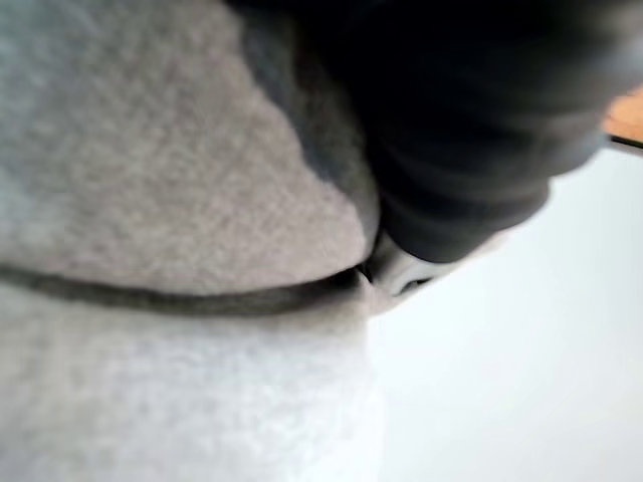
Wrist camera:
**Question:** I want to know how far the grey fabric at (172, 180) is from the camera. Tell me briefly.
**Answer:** The distance between the lens and the grey fabric at (172, 180) is 5.4 cm.

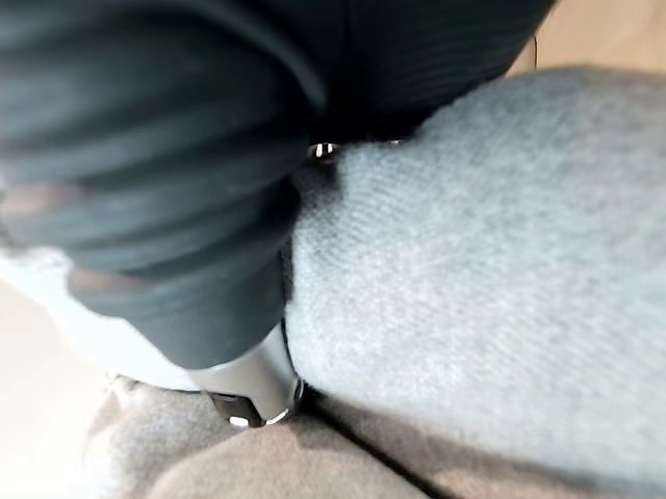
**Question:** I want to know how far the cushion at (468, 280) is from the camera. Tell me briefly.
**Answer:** The distance between the lens and the cushion at (468, 280) is 4.8 cm.

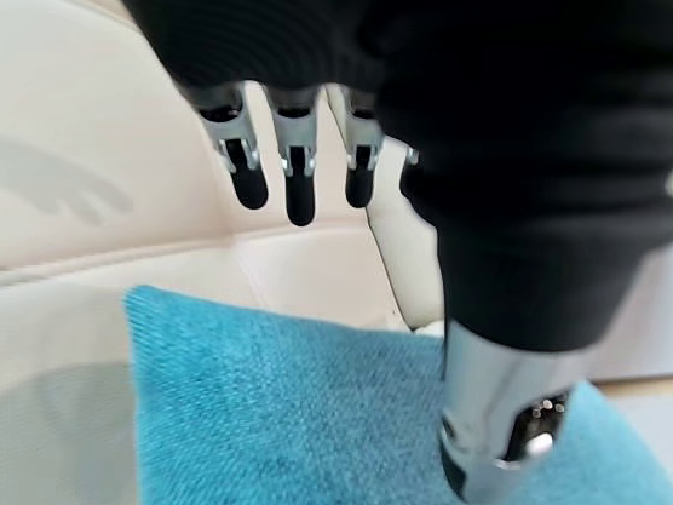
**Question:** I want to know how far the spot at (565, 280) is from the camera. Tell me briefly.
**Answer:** The distance between the lens and the spot at (565, 280) is 5.2 cm.

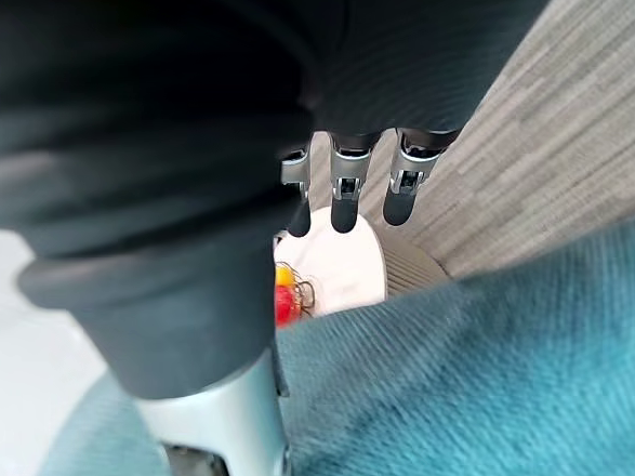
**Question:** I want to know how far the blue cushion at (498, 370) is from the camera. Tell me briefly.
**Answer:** The distance between the lens and the blue cushion at (498, 370) is 10.2 cm.

